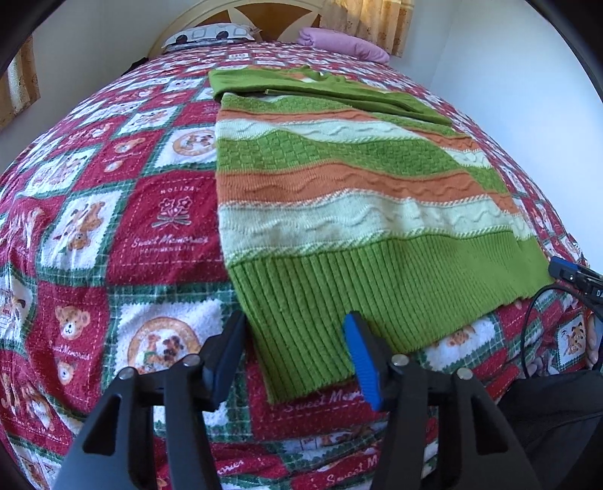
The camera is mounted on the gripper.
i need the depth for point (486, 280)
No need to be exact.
144 millimetres
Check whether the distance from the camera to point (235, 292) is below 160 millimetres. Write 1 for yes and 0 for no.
1
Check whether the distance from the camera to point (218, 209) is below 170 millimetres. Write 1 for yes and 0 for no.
1
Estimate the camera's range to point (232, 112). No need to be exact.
210 millimetres
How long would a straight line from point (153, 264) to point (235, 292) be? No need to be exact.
54 millimetres
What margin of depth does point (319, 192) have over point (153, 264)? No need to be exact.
30 millimetres
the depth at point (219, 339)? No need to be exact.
87 millimetres
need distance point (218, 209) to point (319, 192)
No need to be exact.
67 millimetres
